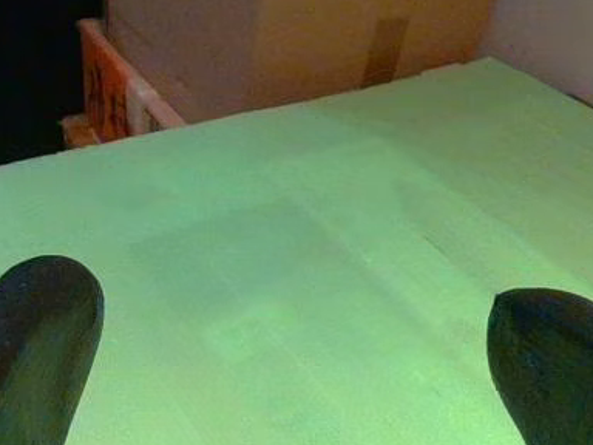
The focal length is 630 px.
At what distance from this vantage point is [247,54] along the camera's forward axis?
0.547 metres

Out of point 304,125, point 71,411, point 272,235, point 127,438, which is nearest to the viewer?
point 71,411

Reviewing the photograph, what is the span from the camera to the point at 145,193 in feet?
1.337

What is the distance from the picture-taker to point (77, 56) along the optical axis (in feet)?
2.799

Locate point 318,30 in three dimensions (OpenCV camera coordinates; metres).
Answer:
(0.019, -0.170, 0.564)

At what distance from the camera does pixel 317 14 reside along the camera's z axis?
55.3cm

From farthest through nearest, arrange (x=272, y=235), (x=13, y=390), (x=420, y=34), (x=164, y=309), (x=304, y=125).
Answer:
(x=420, y=34) → (x=304, y=125) → (x=272, y=235) → (x=164, y=309) → (x=13, y=390)

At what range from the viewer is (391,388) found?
0.313m

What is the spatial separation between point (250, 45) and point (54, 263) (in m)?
0.479

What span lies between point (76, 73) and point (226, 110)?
37.4cm

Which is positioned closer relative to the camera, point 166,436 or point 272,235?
point 166,436

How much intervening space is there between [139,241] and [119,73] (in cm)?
44.1

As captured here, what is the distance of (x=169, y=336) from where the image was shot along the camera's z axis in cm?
31.3

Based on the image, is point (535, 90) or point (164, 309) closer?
point (164, 309)

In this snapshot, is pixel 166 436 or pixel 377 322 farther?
pixel 377 322

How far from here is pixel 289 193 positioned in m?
0.436

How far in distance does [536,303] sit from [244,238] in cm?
30.3

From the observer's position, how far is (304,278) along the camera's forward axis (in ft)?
1.204

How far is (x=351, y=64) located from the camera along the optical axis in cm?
61.4

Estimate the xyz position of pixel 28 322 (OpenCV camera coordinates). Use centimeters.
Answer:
(-3.3, 1.2, 7.3)

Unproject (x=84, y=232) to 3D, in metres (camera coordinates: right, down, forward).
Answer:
(-0.127, 0.006, 0.365)

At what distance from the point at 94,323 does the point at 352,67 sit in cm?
55.5

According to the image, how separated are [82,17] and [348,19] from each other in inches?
16.73
